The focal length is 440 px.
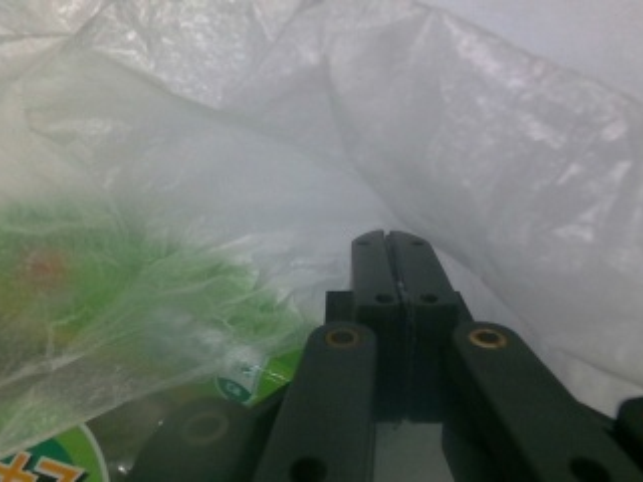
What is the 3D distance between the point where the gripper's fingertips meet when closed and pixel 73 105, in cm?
14.0

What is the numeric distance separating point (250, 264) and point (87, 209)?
0.191 ft

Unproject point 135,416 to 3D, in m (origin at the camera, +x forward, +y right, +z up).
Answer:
(0.095, -0.039, -0.037)

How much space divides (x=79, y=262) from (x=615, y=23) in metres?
0.18

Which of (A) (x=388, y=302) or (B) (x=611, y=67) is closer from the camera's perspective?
(A) (x=388, y=302)

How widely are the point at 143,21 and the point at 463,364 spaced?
0.602 ft

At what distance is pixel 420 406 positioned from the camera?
77mm

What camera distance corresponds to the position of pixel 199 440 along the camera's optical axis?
54 mm

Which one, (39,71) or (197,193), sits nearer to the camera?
(197,193)

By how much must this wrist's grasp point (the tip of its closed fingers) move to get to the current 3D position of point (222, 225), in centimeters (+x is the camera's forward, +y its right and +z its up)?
(2.3, -4.6, 1.1)

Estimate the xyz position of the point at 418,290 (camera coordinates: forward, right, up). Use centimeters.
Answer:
(7.8, 1.8, -0.9)

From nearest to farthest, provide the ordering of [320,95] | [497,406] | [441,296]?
[497,406], [441,296], [320,95]

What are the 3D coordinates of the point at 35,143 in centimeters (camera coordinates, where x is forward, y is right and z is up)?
(16.8, -10.6, 3.6)

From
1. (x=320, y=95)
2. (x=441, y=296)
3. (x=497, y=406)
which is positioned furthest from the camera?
(x=320, y=95)

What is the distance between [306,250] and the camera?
128 millimetres

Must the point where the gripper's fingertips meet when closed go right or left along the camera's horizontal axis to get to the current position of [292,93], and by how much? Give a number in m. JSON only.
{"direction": "left", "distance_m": 0.027}

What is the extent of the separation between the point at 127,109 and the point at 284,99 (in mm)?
60

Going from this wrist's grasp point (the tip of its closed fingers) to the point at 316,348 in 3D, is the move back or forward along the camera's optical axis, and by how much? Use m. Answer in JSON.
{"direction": "back", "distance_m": 0.045}

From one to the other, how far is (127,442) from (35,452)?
0.062 feet

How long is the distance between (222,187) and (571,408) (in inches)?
4.50

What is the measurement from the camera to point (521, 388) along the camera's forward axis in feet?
0.18

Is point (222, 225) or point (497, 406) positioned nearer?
point (497, 406)

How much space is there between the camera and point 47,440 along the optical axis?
0.09 m

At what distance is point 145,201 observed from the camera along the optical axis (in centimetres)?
14.2

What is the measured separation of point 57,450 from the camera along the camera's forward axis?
0.307ft

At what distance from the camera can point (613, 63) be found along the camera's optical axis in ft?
0.43

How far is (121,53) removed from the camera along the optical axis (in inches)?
7.04
